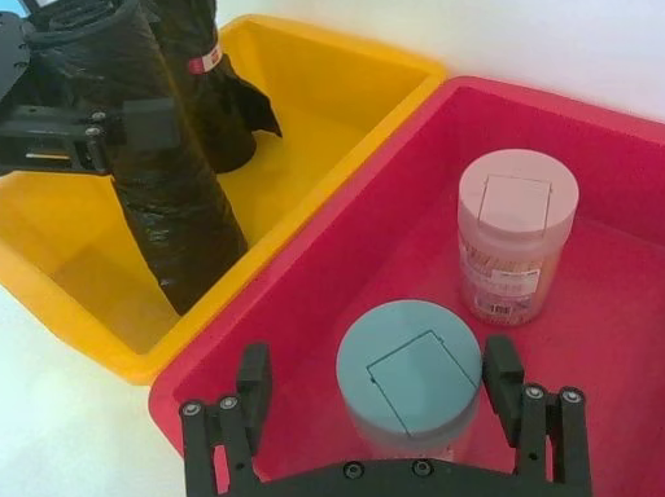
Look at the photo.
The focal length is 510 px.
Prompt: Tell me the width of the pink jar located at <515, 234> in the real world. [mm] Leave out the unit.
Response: 47

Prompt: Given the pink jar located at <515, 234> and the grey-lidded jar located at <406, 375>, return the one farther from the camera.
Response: pink jar

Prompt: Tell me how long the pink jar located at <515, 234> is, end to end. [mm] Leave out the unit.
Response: 86

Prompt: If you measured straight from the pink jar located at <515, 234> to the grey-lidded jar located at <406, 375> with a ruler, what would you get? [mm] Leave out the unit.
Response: 76

